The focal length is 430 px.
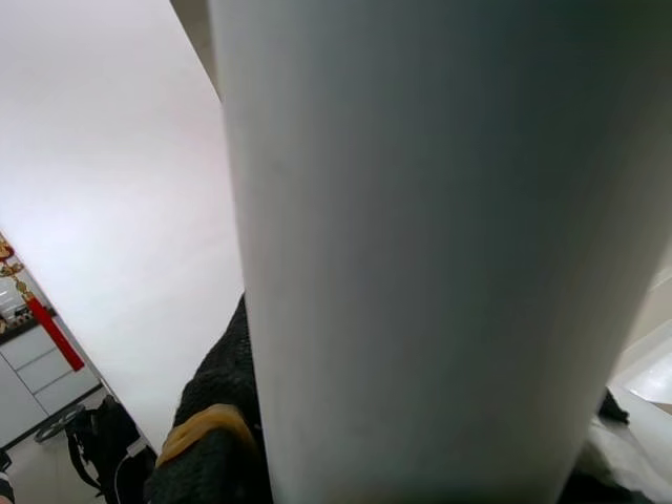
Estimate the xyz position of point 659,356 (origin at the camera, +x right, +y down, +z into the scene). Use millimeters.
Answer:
(242, 83, 315)

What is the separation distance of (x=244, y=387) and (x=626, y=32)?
65 millimetres

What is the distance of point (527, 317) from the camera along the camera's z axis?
4.9cm

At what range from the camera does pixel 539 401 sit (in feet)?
0.182

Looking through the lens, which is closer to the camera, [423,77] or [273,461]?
[423,77]

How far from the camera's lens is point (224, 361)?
69 millimetres

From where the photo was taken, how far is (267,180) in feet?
0.174

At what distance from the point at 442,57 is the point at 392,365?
1.38 inches

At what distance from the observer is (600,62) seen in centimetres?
4.1

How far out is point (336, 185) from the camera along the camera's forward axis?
4.6cm

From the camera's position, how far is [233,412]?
0.064 meters

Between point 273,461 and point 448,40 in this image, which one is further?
point 273,461

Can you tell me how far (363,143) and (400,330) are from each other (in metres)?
0.022

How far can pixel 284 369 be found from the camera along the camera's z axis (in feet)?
0.199

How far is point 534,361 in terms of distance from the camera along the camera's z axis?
2.04 inches

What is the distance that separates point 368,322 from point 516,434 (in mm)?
27

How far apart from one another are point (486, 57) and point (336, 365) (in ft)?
0.129

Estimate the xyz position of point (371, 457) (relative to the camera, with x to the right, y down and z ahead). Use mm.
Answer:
(5, 30, 60)

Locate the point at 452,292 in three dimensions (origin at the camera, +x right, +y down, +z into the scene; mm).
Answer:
(13, 5, 47)
